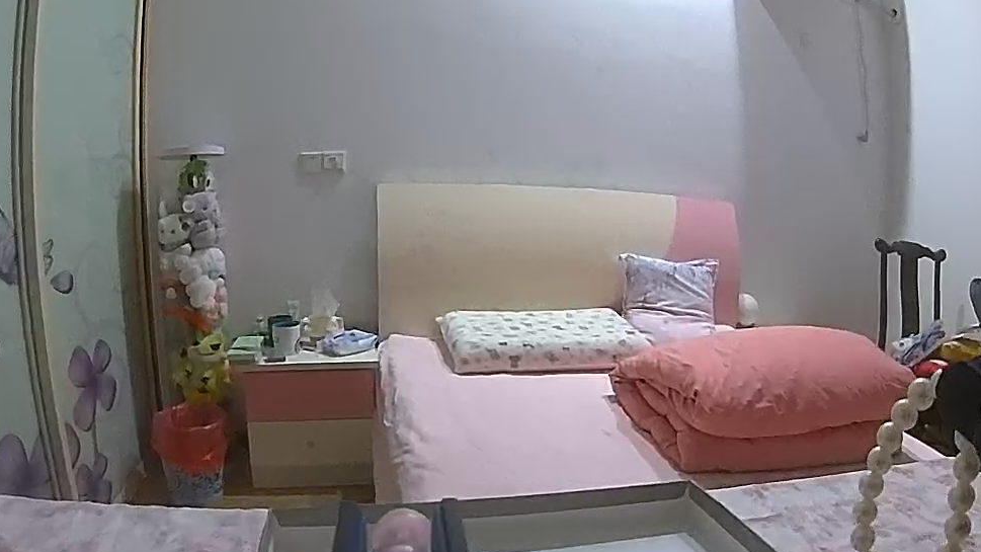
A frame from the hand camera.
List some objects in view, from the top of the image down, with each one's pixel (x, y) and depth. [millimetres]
1. white patterned pillow: [666, 301]; 2173 mm
2. white patterned pillow: [584, 339]; 1909 mm
3. pink folded quilt: [769, 398]; 1145 mm
4. pink nightstand: [309, 415]; 2039 mm
5. bed: [440, 432]; 1467 mm
6. red trash bin: [190, 440]; 1920 mm

